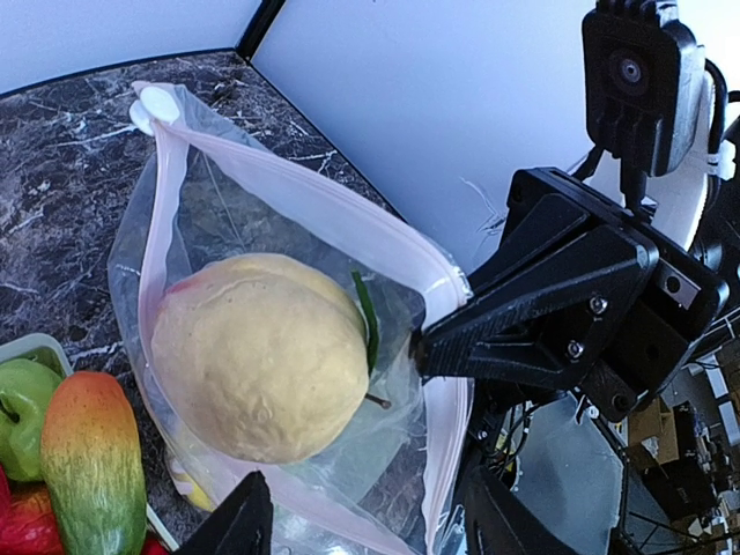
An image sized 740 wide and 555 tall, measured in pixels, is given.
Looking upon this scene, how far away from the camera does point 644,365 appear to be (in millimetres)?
122

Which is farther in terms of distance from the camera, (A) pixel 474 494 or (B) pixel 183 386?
(B) pixel 183 386

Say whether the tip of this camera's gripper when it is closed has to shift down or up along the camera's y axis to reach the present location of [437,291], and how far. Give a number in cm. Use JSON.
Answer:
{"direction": "up", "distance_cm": 5.0}

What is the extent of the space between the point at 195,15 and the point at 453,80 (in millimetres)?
450

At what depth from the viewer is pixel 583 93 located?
490 mm

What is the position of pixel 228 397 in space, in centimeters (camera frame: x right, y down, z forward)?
(-3.7, 3.3, 10.3)

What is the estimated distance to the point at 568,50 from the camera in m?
0.469

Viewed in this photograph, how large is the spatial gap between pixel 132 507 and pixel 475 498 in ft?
0.575

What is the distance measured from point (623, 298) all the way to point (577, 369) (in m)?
0.034

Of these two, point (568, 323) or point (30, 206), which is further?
point (30, 206)

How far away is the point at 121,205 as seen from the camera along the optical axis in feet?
1.221

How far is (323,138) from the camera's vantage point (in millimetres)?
666

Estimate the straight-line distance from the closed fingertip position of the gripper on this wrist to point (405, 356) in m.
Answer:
0.042

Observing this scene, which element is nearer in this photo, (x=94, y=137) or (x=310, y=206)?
(x=310, y=206)

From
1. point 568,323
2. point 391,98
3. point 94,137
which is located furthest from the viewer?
point 391,98

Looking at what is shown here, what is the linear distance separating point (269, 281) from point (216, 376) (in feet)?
0.104

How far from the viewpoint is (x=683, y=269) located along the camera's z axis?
0.358 feet

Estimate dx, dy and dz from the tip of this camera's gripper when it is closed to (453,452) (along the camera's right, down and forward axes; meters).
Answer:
(0.032, 0.010, 0.041)

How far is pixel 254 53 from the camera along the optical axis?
2.356 feet

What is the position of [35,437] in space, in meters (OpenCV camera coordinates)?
(-0.186, 0.091, 0.161)

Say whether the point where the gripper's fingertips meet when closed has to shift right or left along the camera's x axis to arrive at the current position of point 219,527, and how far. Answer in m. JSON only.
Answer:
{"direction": "left", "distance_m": 0.030}

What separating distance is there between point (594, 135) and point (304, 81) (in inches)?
27.72

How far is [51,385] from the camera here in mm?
181

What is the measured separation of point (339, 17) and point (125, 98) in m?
0.399

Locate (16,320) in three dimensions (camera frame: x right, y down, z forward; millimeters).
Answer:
(-297, 36, 252)

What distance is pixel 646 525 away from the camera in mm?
2135

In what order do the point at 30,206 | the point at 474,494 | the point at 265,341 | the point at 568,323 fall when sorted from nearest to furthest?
the point at 474,494
the point at 265,341
the point at 568,323
the point at 30,206
